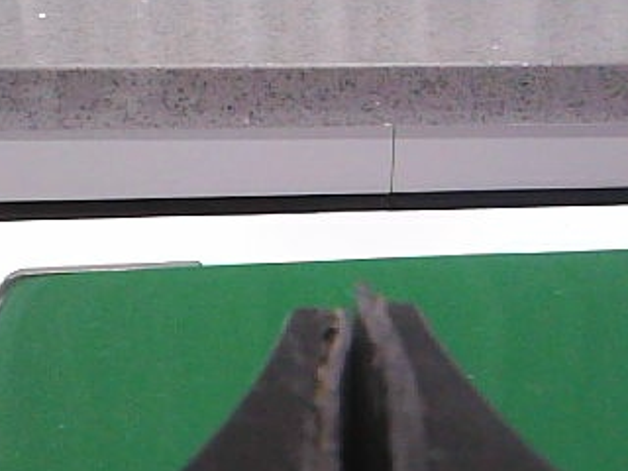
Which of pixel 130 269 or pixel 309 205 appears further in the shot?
pixel 309 205

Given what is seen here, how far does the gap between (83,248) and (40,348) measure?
0.711 feet

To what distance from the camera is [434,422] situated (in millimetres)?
89

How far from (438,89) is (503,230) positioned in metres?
0.094

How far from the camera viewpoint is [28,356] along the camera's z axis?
0.345 metres

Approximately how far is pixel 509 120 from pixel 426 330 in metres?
0.486

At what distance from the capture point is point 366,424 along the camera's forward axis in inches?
4.23

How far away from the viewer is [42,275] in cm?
39.1

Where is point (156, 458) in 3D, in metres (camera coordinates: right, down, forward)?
(-0.047, 0.066, 0.297)

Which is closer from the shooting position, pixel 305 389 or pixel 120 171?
pixel 305 389

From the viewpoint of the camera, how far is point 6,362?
0.342 meters

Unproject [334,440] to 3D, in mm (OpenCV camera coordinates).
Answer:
(2, 19, 91)

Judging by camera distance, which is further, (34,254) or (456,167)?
(456,167)

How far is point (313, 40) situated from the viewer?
1.957 feet

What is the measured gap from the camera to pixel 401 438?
0.089 m

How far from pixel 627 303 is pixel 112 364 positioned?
19.3cm

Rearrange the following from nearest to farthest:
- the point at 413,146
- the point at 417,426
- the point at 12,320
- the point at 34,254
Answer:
the point at 417,426
the point at 12,320
the point at 34,254
the point at 413,146

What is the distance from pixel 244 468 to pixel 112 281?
315mm

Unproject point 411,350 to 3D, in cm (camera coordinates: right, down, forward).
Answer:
(1.1, 1.2, 10.5)

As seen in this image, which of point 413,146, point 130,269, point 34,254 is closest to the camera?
point 130,269

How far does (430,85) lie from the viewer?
0.562m

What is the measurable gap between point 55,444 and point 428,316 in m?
0.139

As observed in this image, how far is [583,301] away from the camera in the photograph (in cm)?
37.3
